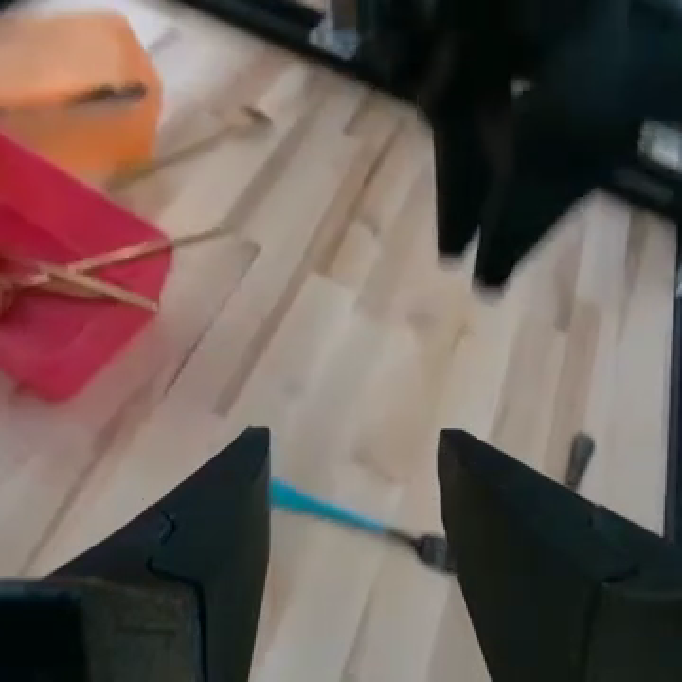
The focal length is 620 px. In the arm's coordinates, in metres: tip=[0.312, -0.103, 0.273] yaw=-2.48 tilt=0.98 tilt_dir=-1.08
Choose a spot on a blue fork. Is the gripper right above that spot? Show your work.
Blue fork: at (343, 516)
Where the gripper would land: (190, 667)
Gap right in the picture ≈ 0.089 m
Gap up in the picture ≈ 0.092 m
Picture right, in the arm's axes = (cos(yaw), sin(yaw)) = (cos(-2.48), sin(-2.48)) = (-0.789, -0.614)
Picture up, in the arm's axes = (-sin(yaw), cos(yaw)) = (0.614, -0.789)
Move = gap right · picture right + gap up · picture up = 0.089 · (-0.789, -0.614) + 0.092 · (0.614, -0.789) = (-0.014, -0.127) m
Target = tip + move = (0.312, -0.103) + (-0.014, -0.127) = (0.298, -0.230) m
Distance to move = √((-0.014)² + (-0.127)²) = 0.128 m
Lined up (within 0.02 m)? 0.128 ≥ 0.02, so no
